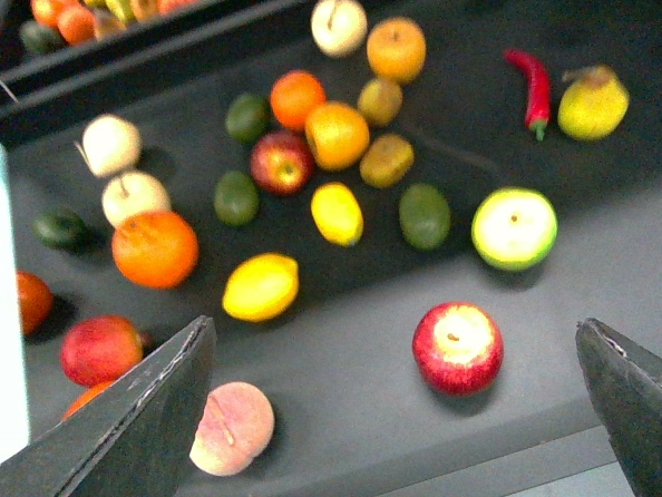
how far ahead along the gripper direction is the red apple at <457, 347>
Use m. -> about 0.226 metres
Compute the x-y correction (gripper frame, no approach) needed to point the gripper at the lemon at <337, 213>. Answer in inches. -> 1.3 inches left and 7.1 inches down
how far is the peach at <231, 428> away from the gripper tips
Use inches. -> about 14.8 inches
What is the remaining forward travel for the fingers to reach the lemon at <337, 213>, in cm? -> about 40.8 centimetres
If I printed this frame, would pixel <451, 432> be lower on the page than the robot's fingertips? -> yes
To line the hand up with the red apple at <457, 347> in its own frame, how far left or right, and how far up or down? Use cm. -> 8.3 centimetres right and 22.4 centimetres down
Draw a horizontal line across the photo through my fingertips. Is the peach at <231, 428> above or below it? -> below
